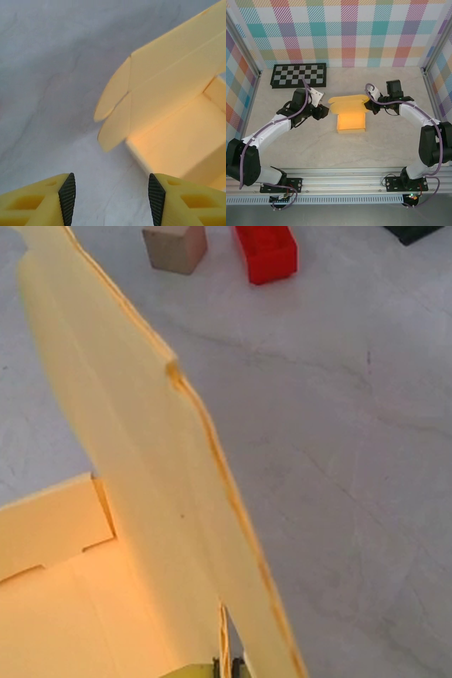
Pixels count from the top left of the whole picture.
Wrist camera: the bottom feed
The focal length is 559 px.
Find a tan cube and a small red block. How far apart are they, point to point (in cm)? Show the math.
Tan cube: pixel (174, 238), depth ≈ 35.0 cm
Small red block: pixel (261, 236), depth ≈ 34.8 cm
Difference across the image ≈ 5.4 cm
Depth difference = 35.0 − 34.8 = 0.2 cm
Straight-line distance = √(difference across the image² + depth difference²) = √(5.4² + 0.2²) = 5.4 cm
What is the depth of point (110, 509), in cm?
25.6
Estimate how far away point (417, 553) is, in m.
0.26
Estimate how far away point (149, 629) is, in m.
0.24
